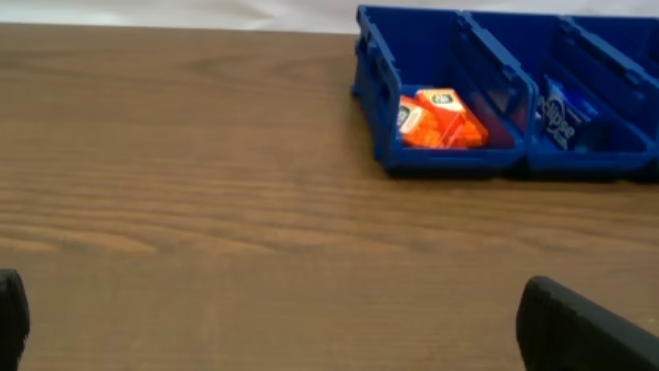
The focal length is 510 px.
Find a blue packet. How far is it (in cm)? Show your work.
Location: (571, 123)
Endpoints: (551, 141), (580, 96)
Size in the image = √((580 − 551)² + (141 − 96)²) = 54 px
Physical size ≈ 4.3 cm
Depth = focal length × physical size / size in the image = 510 × 4.3 / 54 = 40.6 cm
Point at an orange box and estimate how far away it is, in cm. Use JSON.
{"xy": [441, 101], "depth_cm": 40.1}
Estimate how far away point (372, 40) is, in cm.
40.8
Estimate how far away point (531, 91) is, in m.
0.350
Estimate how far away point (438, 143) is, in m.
0.380
